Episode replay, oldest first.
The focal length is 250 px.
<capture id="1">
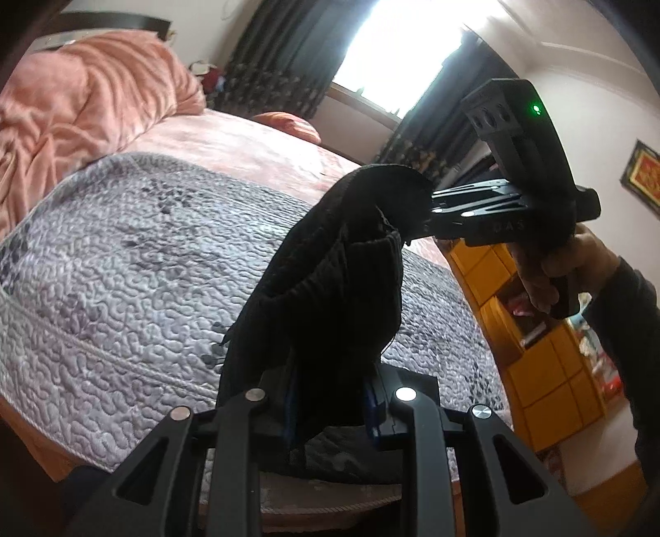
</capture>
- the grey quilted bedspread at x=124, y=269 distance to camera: 33.6 centimetres
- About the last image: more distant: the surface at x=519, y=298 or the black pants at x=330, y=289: the surface at x=519, y=298
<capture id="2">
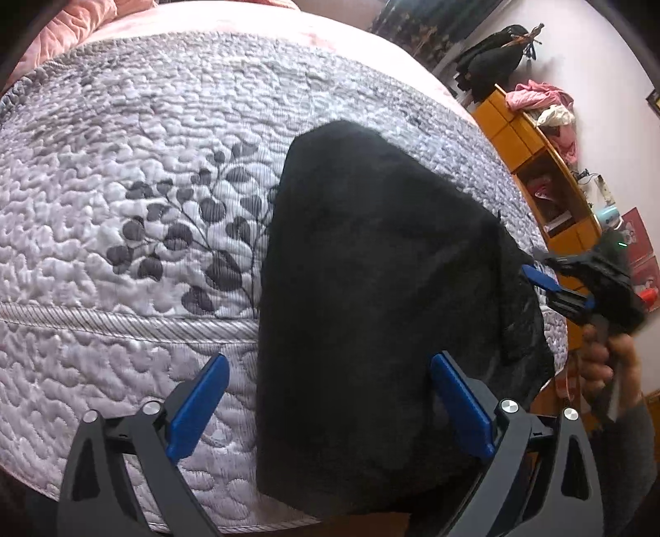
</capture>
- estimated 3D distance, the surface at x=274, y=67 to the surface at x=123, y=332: 42.5 centimetres
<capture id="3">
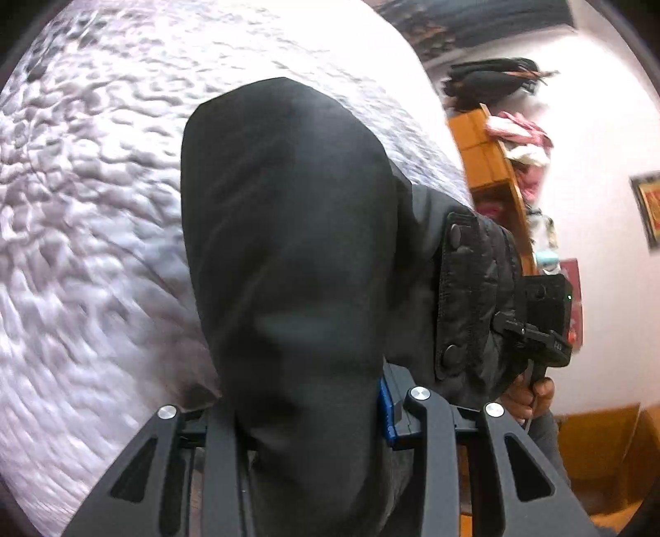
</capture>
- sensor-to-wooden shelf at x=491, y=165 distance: 162.1 centimetres
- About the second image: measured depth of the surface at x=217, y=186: 18.7 centimetres
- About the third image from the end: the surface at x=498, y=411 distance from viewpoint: 54.0 centimetres
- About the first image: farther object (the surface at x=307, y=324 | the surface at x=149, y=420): the surface at x=149, y=420
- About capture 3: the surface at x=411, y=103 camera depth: 46.2 centimetres
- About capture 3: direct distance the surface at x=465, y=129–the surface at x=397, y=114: 206.2 centimetres
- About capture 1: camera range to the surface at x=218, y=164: 72.4 centimetres
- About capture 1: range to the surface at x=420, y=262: 90.6 centimetres
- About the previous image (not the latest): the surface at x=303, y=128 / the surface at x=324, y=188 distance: 16.6 centimetres
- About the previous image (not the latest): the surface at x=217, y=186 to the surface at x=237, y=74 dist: 23.6 centimetres
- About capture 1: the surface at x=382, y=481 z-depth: 30.5 centimetres
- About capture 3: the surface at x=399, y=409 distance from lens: 7.8 centimetres
